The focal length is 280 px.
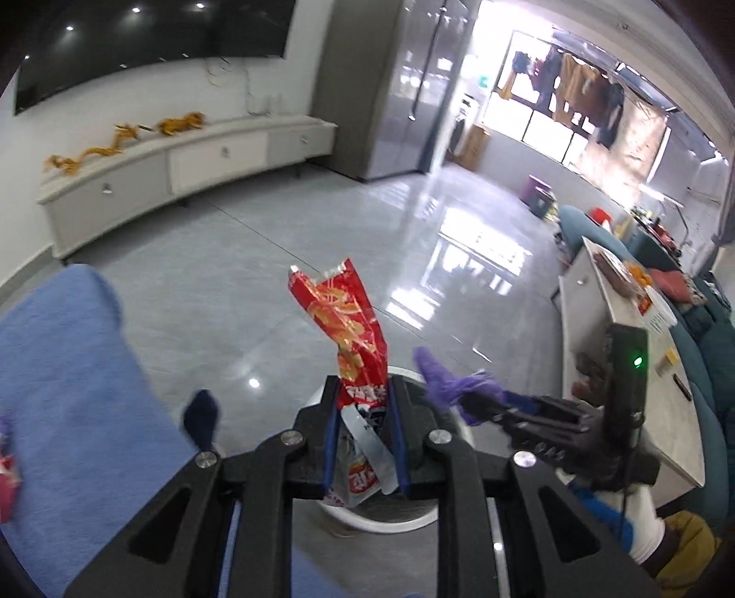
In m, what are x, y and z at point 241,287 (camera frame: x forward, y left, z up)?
(0.932, 0.431, 0.082)

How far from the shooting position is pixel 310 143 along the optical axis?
5.234ft

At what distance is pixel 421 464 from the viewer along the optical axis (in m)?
0.070

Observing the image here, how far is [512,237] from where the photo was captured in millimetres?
1904

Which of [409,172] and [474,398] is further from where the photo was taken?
[409,172]

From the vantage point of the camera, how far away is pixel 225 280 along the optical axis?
933 millimetres

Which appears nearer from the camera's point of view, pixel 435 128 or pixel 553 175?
pixel 435 128

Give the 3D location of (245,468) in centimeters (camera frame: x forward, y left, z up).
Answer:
(6.9, 3.5, -4.6)

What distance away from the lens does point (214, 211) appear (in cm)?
123.2

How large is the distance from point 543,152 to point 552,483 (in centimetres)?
425.1

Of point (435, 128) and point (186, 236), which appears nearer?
point (186, 236)

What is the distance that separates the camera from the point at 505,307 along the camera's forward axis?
1.215 metres

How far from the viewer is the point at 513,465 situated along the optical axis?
6.2 cm

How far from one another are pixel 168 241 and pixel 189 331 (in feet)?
1.820

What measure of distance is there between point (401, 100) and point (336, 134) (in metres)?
0.525

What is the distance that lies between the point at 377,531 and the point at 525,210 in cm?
336.5

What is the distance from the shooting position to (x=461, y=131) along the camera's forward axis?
2.823 metres
